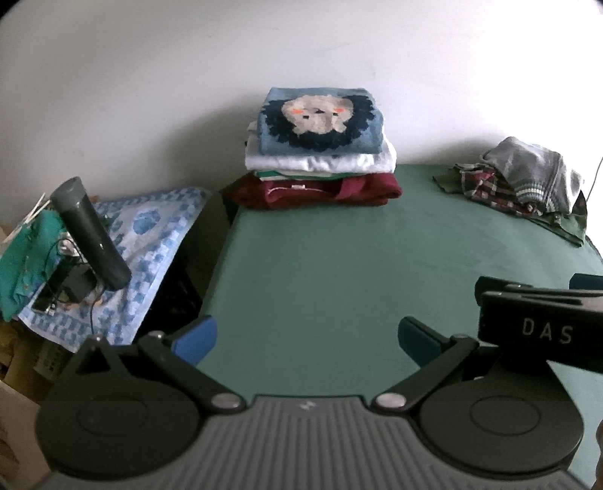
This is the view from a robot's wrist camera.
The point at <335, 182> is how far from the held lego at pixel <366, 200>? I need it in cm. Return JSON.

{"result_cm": null}

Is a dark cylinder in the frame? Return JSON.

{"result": true}

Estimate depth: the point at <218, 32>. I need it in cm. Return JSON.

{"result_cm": 41.9}

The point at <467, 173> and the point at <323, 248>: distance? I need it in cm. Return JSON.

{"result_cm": 36.1}

